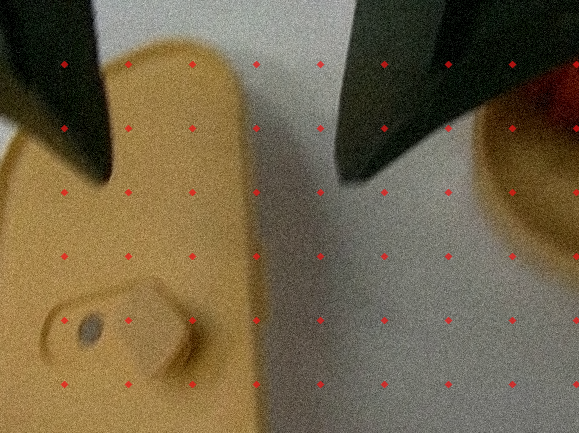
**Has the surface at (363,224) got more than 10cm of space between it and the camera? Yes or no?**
yes

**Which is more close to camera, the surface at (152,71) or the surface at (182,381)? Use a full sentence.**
Of the surface at (152,71) and the surface at (182,381), the camera is closer to the surface at (182,381).

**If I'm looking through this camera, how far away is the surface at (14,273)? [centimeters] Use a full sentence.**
From where the picture was taken, the surface at (14,273) is about 21.5cm away.

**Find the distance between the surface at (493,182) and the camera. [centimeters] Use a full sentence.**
As far as I can tell, the surface at (493,182) is 21.1cm from the camera.

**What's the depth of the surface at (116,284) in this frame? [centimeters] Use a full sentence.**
The camera sees the surface at (116,284) at a depth of 19.5cm.

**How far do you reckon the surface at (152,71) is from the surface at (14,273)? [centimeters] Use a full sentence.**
As the crow flies, the surface at (152,71) to the surface at (14,273) is 8.2cm.

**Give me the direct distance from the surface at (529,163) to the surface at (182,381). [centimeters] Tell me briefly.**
Straight-line distance, the surface at (529,163) to the surface at (182,381): 12.4cm.

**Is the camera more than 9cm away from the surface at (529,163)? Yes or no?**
yes

